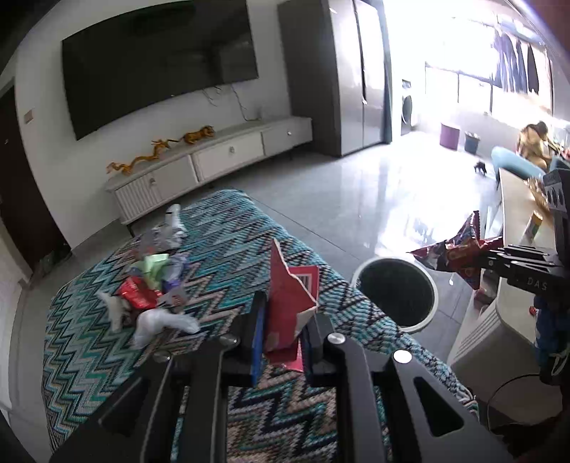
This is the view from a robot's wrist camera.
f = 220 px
- Which one is farther, camera-wise: the spot at pixel column 275, row 173 or the spot at pixel column 186, row 348?
(a) the spot at pixel column 186, row 348 (b) the spot at pixel column 275, row 173
- b
- For this image, is the spot at pixel column 461, row 254 less than 30 centimetres away from the camera?
(a) No (b) Yes
- b
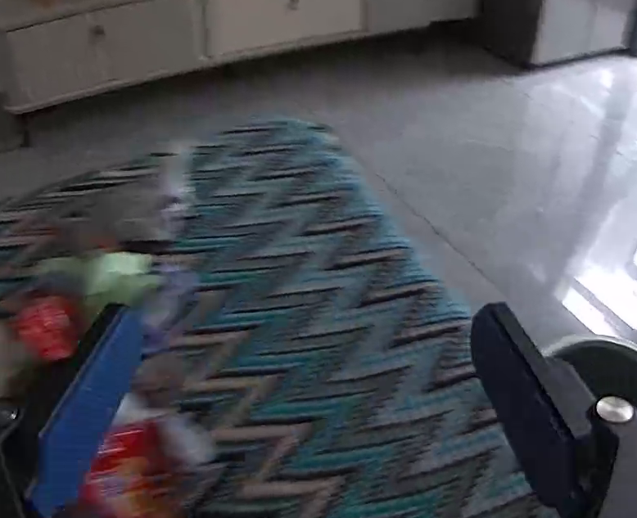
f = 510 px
- Which one is farther, camera-wise: the spot at pixel column 104, row 384 or the spot at pixel column 188, row 208?
(a) the spot at pixel column 188, row 208 (b) the spot at pixel column 104, row 384
- a
- For this image, is the spot at pixel column 98, row 419 less than 5 centimetres away from the camera?
(a) No (b) Yes
- a
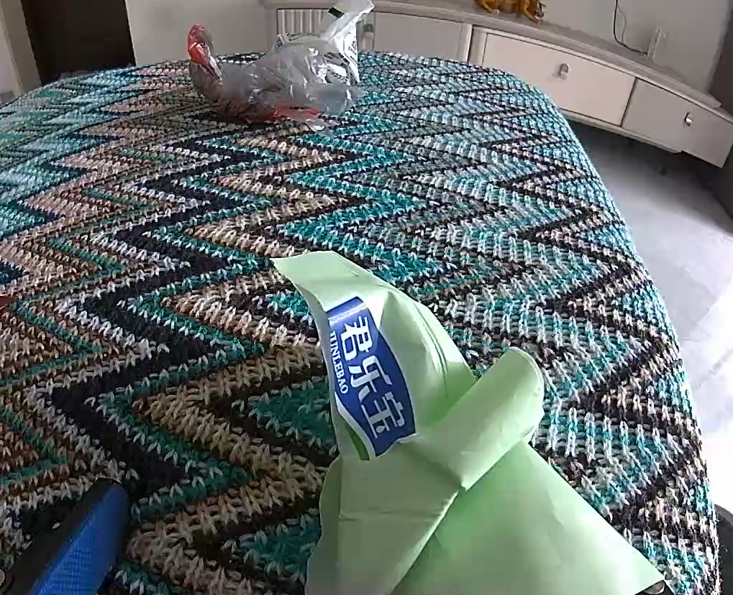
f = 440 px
- Which one is farther, camera-wise: the spot at pixel column 375, row 574 or the spot at pixel column 655, row 134?
(a) the spot at pixel column 655, row 134 (b) the spot at pixel column 375, row 574
- a
- For this image, is the spot at pixel column 596, row 151 less than 400 centimetres away from the camera?
(a) No (b) Yes
- b
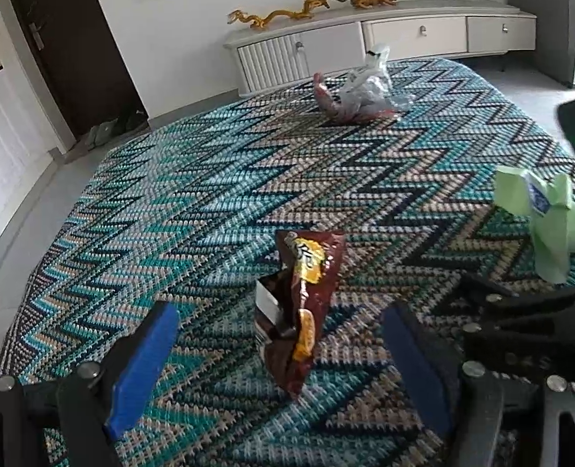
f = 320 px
- Which one is farther, camera-wise: the spot at pixel column 508, row 269 or the spot at pixel column 462, row 14?
(a) the spot at pixel column 462, row 14 (b) the spot at pixel column 508, row 269
- a
- For this image, is the spot at pixel column 396, row 270 less than 48 centimetres away from the camera?
(a) No (b) Yes
- b
